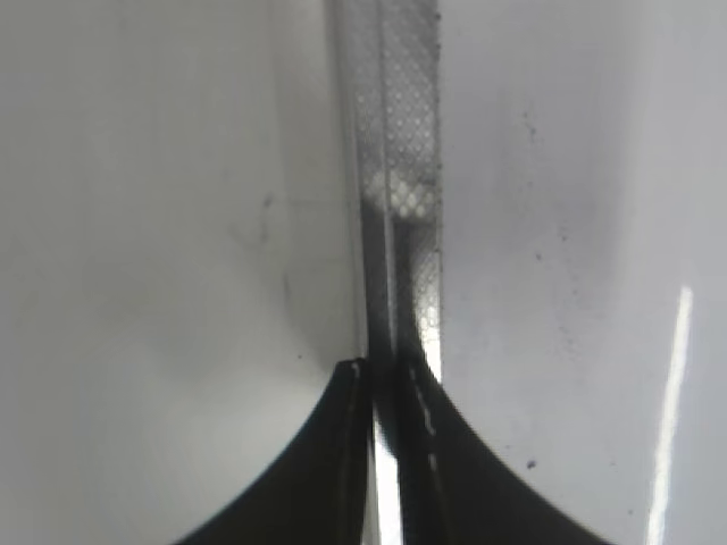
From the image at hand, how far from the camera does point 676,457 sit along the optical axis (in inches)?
5.50

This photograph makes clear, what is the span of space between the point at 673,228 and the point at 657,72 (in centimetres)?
3.4

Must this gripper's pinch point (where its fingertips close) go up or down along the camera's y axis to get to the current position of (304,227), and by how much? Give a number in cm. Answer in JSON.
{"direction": "up", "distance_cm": 3.7}

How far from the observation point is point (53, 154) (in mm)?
106

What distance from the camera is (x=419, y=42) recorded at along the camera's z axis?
0.103m

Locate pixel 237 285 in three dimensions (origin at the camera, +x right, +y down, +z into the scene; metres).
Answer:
(-0.026, 0.007, 0.118)

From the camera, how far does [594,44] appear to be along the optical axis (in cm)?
10.9

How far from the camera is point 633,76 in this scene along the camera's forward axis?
112 millimetres

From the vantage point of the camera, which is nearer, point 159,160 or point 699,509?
point 159,160

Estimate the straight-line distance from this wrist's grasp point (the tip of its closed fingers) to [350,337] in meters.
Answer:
0.014

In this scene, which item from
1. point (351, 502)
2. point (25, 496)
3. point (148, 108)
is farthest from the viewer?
point (25, 496)

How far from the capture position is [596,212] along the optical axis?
12.0 centimetres

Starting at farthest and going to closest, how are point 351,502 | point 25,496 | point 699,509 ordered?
point 699,509
point 25,496
point 351,502

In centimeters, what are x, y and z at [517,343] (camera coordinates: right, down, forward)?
(3.4, 2.0, 12.2)

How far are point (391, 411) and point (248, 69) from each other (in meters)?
0.070

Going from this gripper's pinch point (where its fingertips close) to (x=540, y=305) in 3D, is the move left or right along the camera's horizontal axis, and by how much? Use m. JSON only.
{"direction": "right", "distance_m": 0.036}

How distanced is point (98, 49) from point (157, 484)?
0.094 metres

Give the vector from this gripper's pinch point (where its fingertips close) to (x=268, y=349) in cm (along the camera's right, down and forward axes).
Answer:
(-2.3, -1.1, 0.2)

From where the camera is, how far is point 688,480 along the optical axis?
0.143 meters

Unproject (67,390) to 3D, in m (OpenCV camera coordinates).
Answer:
(-0.063, 0.029, 0.120)

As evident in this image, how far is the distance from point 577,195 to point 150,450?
10.9cm

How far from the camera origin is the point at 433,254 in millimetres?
115

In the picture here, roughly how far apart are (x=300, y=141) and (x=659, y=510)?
0.129 m

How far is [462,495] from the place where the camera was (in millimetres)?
71

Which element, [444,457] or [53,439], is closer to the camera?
[444,457]

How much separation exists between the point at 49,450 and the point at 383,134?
99mm

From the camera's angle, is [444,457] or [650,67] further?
[650,67]
